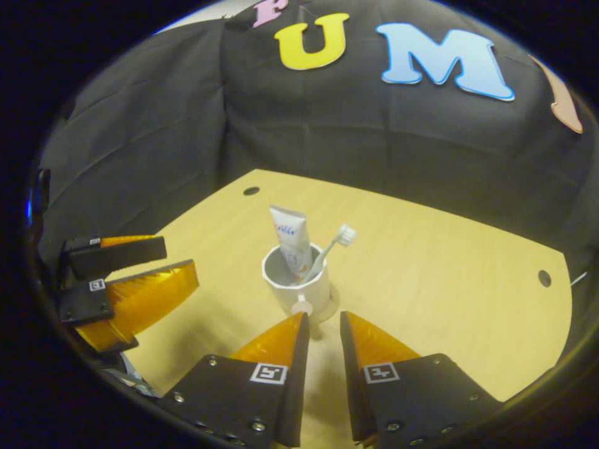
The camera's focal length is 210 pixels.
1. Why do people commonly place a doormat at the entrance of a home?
A doormat allows people to wipe dirt and moisture from their shoes before entering.
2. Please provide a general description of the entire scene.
A light wooden table stands before dark fabric decorated with large colourful letters. A white cup on the table holds a tube and a brush, with black and orange gripper fingers close by. Another similar gripper is visible at the left.
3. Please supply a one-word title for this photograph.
Robotics
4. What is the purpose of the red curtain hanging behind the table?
The curtain is black, not red.
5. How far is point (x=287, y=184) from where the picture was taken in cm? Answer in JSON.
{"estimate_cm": 63.8}
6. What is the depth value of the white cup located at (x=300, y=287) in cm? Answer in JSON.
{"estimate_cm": 20.5}
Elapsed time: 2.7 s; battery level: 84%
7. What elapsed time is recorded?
2.7 s
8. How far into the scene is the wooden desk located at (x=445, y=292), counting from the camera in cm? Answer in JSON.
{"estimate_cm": 25.9}
